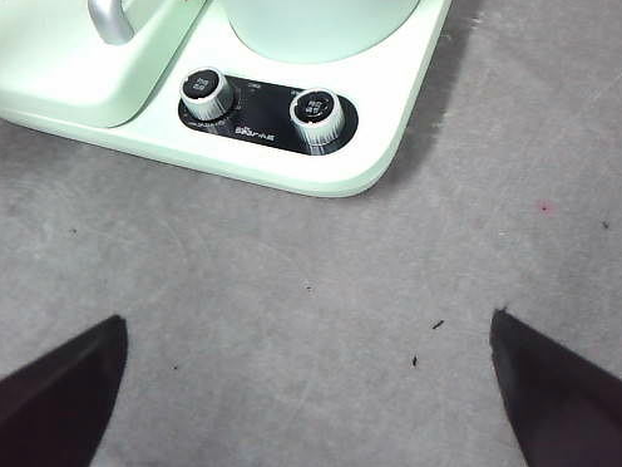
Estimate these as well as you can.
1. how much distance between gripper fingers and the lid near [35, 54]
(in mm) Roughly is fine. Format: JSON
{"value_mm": 390}
